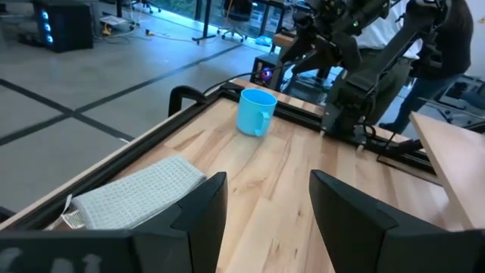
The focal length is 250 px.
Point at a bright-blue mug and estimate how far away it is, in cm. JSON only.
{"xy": [248, 117], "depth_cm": 56.3}
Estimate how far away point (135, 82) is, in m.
2.59
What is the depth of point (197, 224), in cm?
6.3
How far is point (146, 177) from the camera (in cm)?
38.5
